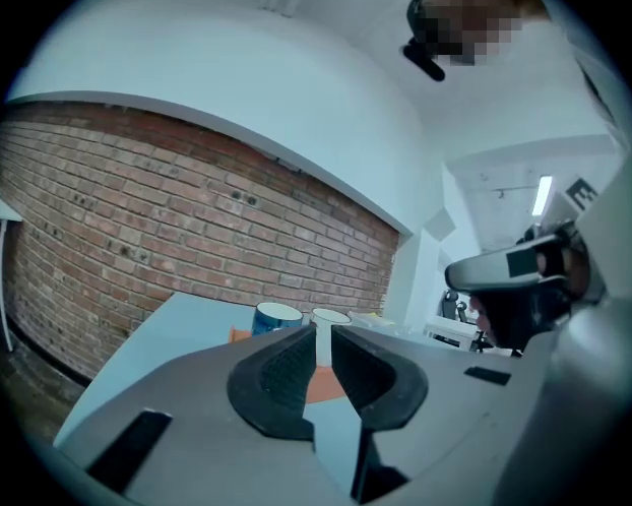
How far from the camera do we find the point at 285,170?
2.181 ft

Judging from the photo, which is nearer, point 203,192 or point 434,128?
point 203,192

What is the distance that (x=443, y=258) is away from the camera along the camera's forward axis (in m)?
1.464

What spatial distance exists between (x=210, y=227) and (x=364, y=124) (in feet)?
3.217

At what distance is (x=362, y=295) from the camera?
93.9 cm

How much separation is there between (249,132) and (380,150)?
744 mm

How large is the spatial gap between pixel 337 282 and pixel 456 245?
1930 mm

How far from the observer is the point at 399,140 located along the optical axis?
913 millimetres

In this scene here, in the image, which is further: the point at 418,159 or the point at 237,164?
the point at 418,159

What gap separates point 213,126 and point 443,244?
1947 mm

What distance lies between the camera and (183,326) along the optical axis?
29.9 centimetres

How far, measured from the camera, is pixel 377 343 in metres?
0.076

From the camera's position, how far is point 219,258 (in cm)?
55.1

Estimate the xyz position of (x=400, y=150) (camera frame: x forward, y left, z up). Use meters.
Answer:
(0.911, -0.618, 0.751)

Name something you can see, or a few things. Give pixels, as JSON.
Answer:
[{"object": "brick wall", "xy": [144, 227]}]

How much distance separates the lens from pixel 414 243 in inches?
39.32

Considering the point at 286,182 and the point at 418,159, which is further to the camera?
the point at 418,159

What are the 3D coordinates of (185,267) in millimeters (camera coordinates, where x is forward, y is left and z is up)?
(484, 498, -56)
